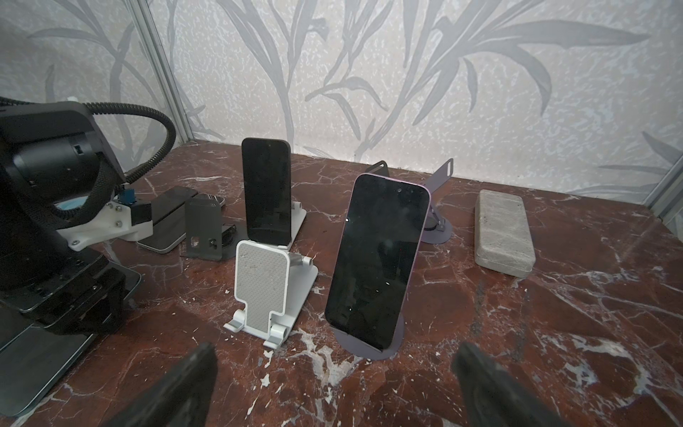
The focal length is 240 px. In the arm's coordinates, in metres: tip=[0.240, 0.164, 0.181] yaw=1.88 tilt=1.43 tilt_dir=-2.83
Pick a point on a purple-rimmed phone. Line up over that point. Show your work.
Purple-rimmed phone: pixel (376, 259)
Spot straight below the gripper: below the image
Error right in the image ~ 0.035 m
Error up in the image ~ 0.112 m
Image right, in the arm's axes = (cos(yaw), sin(yaw)) = (cos(1.88), sin(1.88)) = (-0.304, 0.953)
Image up, in the arm's axes = (-sin(yaw), cos(yaw)) = (-0.953, -0.304)
Move = error right * image right + error up * image up = 0.035 * (-0.304, 0.953) + 0.112 * (-0.953, -0.304) = (-0.117, -0.001) m
Goal = tip + move = (0.240, 0.164) + (-0.117, -0.001) = (0.123, 0.163) m
Length of the move = sqrt((-0.117)**2 + (-0.001)**2) = 0.117 m
Lined up to begin with (within 0.02 m)? 0.117 >= 0.02, so no
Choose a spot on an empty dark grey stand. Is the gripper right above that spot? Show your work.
Empty dark grey stand: pixel (202, 230)
Spot straight below the gripper: below the image
Error right in the image ~ -0.199 m
Error up in the image ~ 0.224 m
Image right, in the arm's axes = (cos(yaw), sin(yaw)) = (cos(1.88), sin(1.88)) = (-0.304, 0.953)
Image up, in the arm's axes = (-sin(yaw), cos(yaw)) = (-0.953, -0.304)
Move = error right * image right + error up * image up = -0.199 * (-0.304, 0.953) + 0.224 * (-0.953, -0.304) = (-0.153, -0.258) m
Goal = tip + move = (0.240, 0.164) + (-0.153, -0.258) = (0.087, -0.094) m
Length of the move = sqrt((-0.153)**2 + (-0.258)**2) = 0.300 m
Lined up (within 0.02 m)? 0.300 >= 0.02, so no
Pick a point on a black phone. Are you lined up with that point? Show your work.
Black phone: pixel (266, 193)
Spot straight below the gripper: below the image
Error right in the image ~ -0.105 m
Error up in the image ~ 0.254 m
Image right, in the arm's axes = (cos(yaw), sin(yaw)) = (cos(1.88), sin(1.88)) = (-0.304, 0.953)
Image up, in the arm's axes = (-sin(yaw), cos(yaw)) = (-0.953, -0.304)
Move = error right * image right + error up * image up = -0.105 * (-0.304, 0.953) + 0.254 * (-0.953, -0.304) = (-0.210, -0.177) m
Goal = tip + move = (0.240, 0.164) + (-0.210, -0.177) = (0.030, -0.013) m
Length of the move = sqrt((-0.210)**2 + (-0.177)**2) = 0.275 m
Lined up (within 0.02 m)? 0.275 >= 0.02, so no
